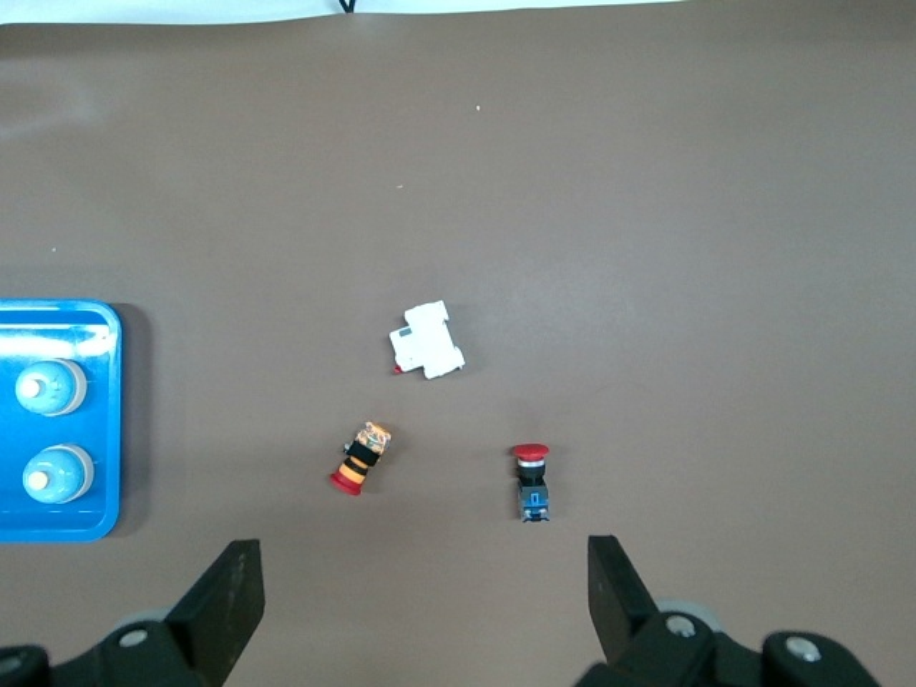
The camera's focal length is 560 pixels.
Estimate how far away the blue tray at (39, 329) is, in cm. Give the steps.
Real span ≈ 26.0 cm
Edges: (60, 301), (60, 541)
Span in pixels = 541 - 301 = 240 px
Depth = focal length * real span / span in pixels = 560 * 26.0 / 240 = 60.7 cm
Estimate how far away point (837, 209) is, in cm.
62.3
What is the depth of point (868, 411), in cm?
61.8
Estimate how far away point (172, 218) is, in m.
0.631
